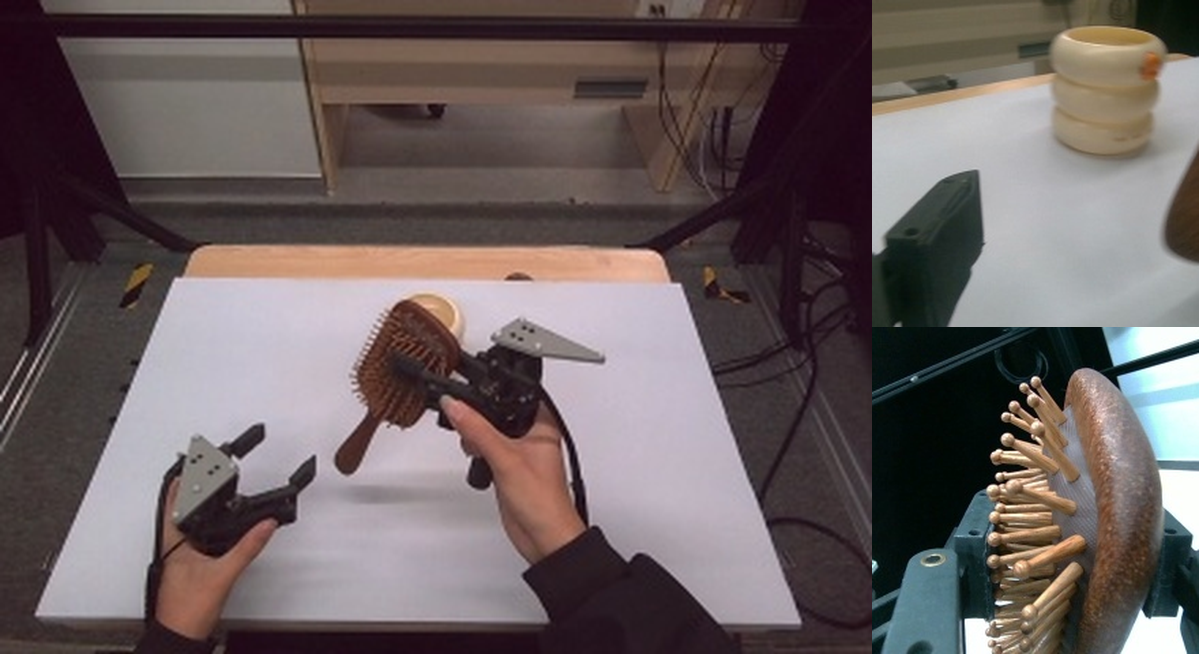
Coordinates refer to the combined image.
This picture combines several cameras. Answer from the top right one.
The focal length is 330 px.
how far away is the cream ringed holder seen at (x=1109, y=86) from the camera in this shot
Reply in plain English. The cream ringed holder seen at (x=1109, y=86) appears at a camera distance of 270 mm.
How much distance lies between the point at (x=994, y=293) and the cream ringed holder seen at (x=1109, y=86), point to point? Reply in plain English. The point at (x=994, y=293) and the cream ringed holder seen at (x=1109, y=86) sit about 181 mm from each other.
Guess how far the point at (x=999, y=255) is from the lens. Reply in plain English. From where the picture was taken, the point at (x=999, y=255) is about 211 mm away.
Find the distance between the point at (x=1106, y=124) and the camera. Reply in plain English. The estimated depth of the point at (x=1106, y=124) from the camera is 289 mm.
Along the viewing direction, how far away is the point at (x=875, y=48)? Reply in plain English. The picture puts the point at (x=875, y=48) at a depth of 1292 mm.
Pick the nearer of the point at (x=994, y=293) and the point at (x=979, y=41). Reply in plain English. Of the point at (x=994, y=293) and the point at (x=979, y=41), the one in front from the camera's view is the point at (x=994, y=293).
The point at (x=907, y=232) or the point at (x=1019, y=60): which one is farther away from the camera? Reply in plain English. Given the point at (x=907, y=232) and the point at (x=1019, y=60), the farther one from the lens is the point at (x=1019, y=60).
